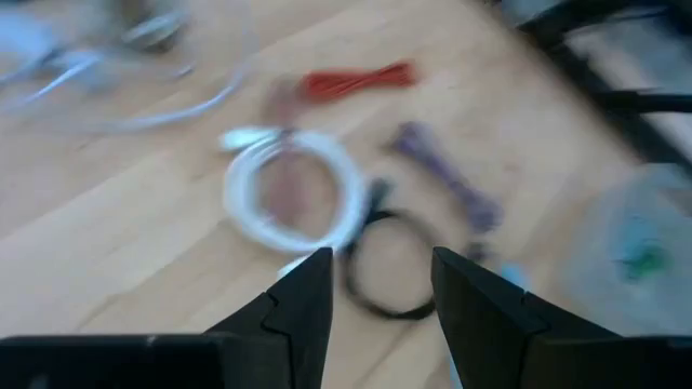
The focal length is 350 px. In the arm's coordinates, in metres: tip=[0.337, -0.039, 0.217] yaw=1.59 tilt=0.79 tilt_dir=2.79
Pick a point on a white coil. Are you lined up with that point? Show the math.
White coil: at (293, 195)
Spot straight below the gripper: (274, 309)
Error right in the image ≈ 0.011 m
Error up in the image ≈ 0.112 m
Image right, in the arm's axes = (cos(yaw), sin(yaw)) = (cos(1.59), sin(1.59)) = (-0.019, 1.000)
Image up, in the arm's axes = (-sin(yaw), cos(yaw)) = (-1.000, -0.019)
Move = error right × image right + error up × image up = 0.011 × (-0.019, 1.000) + 0.112 × (-1.000, -0.019) = (-0.112, 0.009) m
New position = tip + move = (0.337, -0.039) + (-0.112, 0.009) = (0.225, -0.030) m
Length of the move = √((-0.112)² + 0.009²) = 0.112 m
Lined up (within 0.02 m)? 0.112 ≥ 0.02, so no
